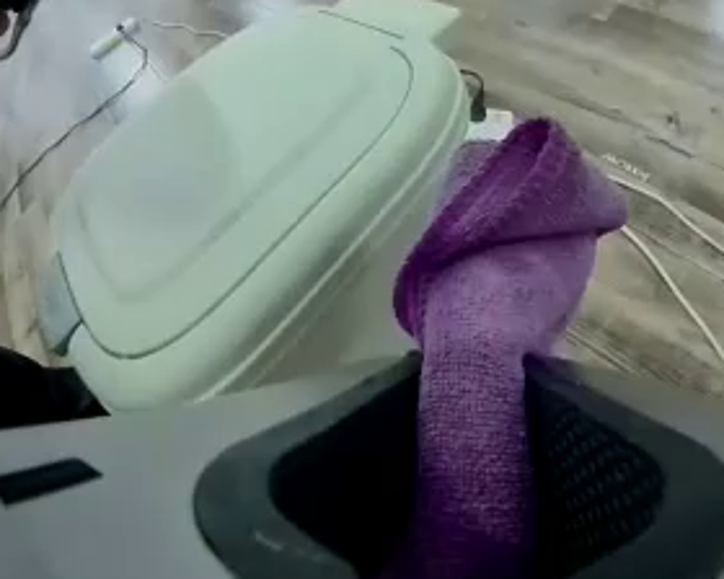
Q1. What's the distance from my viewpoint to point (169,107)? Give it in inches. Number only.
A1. 9.5

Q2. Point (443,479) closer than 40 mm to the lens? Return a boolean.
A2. False

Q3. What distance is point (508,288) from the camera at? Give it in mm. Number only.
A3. 100

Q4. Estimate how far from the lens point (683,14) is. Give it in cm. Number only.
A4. 55.0

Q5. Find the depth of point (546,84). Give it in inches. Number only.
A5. 24.2

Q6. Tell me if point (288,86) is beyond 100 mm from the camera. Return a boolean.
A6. True

